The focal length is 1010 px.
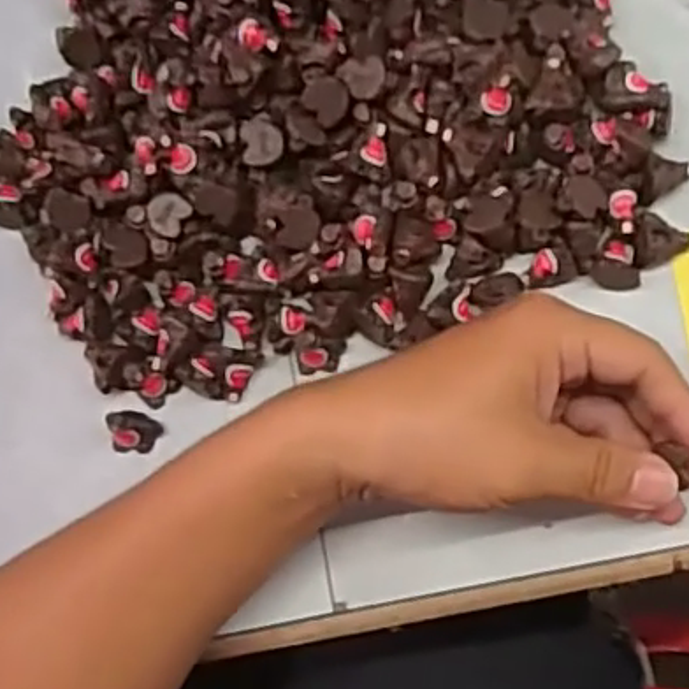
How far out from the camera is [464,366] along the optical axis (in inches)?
13.76

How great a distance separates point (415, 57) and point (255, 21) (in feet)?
0.222

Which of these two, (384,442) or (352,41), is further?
(352,41)

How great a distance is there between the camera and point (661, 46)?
0.427 metres

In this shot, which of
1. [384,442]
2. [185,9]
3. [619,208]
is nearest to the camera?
[384,442]

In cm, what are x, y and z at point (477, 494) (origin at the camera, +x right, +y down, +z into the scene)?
(4.7, 5.3, 35.0)

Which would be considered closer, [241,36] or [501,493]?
[501,493]

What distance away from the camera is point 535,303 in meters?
0.360

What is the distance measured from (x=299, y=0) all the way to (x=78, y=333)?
16.8 cm

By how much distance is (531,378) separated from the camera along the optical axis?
35.2 cm

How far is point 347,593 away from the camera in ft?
1.372

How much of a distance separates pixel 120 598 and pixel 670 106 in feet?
0.966

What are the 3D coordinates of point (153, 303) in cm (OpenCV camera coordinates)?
(-8.1, -1.7, 44.8)

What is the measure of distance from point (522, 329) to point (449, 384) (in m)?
0.034

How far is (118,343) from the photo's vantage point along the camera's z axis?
44.8 centimetres

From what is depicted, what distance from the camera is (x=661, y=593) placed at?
1.055 metres

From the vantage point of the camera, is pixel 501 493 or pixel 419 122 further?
pixel 419 122

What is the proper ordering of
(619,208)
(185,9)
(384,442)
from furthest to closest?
(185,9) > (619,208) > (384,442)

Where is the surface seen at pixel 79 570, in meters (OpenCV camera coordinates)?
(-0.096, 0.083, 0.373)

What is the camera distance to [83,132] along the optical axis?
456 mm

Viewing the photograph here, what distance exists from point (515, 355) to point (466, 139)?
0.372 ft

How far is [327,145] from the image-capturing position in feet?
1.428

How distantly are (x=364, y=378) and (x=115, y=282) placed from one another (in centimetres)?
14.6
